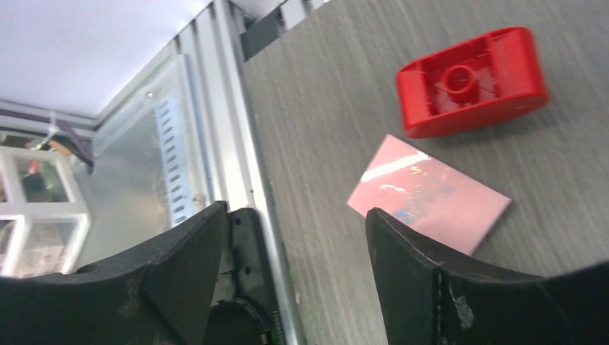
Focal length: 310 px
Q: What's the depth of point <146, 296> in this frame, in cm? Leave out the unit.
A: 7.3
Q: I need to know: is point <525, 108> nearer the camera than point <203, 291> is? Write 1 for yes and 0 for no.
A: 0
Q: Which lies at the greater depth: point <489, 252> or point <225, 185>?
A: point <225, 185>
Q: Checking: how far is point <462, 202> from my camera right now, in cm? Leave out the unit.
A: 16.2
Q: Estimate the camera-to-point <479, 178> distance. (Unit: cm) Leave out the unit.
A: 16.8
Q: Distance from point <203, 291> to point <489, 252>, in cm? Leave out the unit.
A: 14.4
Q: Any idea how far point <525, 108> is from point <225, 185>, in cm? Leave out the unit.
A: 22.6
